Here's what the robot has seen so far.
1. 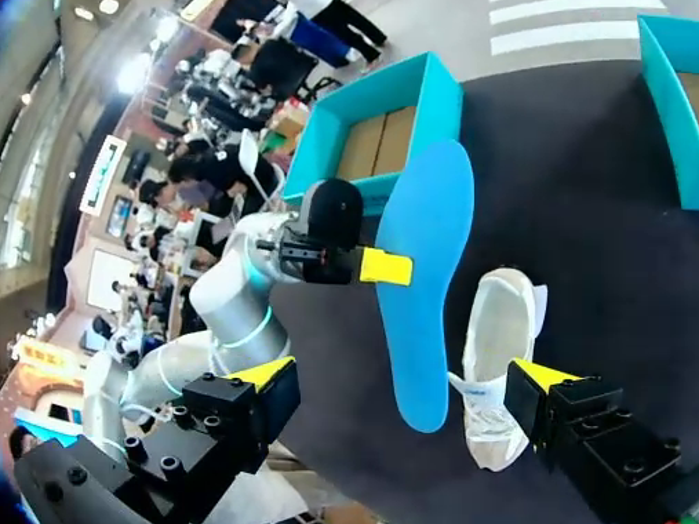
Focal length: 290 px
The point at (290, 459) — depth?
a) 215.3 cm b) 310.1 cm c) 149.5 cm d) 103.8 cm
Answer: d
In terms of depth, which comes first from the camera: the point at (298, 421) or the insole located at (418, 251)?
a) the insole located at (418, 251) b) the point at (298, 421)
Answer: a
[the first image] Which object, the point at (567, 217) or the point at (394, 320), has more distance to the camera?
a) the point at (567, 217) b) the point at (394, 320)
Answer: a
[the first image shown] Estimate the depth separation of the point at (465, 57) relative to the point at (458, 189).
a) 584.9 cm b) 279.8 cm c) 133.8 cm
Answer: c
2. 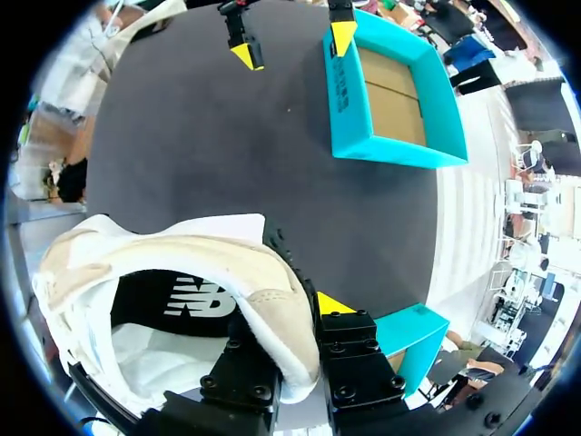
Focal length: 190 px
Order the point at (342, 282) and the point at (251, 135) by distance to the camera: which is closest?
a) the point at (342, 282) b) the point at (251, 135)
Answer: b
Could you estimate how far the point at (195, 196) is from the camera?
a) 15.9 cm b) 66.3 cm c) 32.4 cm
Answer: c
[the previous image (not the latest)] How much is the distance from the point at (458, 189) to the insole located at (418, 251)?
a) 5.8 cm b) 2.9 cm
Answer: a
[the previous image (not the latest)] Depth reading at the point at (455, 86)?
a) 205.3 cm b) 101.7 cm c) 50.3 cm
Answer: c
